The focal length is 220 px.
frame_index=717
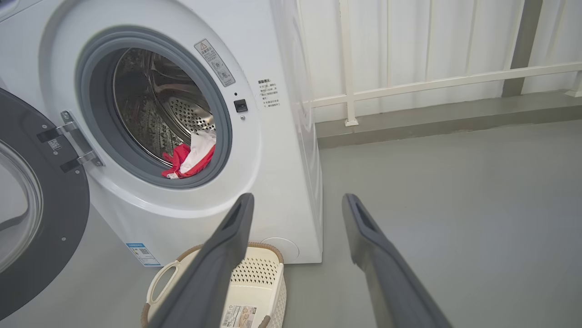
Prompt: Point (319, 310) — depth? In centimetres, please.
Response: around 49.6 centimetres

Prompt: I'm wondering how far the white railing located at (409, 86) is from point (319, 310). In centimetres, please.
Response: around 106.1 centimetres

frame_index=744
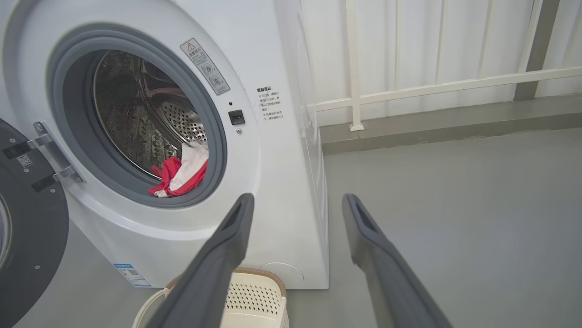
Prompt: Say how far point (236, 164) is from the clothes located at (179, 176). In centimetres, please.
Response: around 17.4 centimetres

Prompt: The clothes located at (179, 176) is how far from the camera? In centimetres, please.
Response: around 47.9 centimetres

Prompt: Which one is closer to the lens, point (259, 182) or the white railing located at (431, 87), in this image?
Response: point (259, 182)

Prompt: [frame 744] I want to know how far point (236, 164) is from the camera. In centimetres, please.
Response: around 38.9 centimetres

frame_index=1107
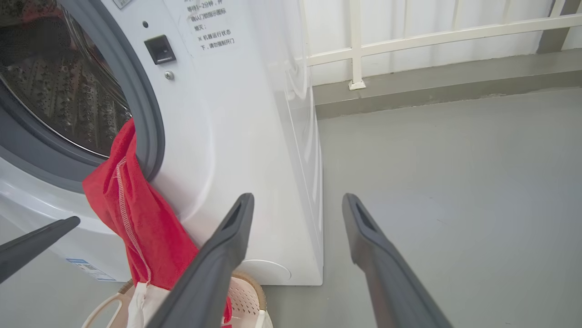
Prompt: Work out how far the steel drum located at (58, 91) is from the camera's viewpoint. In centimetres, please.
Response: around 40.6 centimetres

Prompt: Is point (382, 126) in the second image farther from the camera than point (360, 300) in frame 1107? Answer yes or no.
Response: yes

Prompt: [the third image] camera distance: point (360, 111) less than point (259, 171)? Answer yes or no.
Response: no

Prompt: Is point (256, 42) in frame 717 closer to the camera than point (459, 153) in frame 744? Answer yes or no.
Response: yes

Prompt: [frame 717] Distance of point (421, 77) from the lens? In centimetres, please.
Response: around 109.0 centimetres

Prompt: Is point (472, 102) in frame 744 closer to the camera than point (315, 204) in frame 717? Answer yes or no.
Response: no

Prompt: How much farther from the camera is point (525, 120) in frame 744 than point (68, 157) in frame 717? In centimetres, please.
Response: 45.3 centimetres

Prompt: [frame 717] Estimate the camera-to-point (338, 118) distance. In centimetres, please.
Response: around 125.9 centimetres

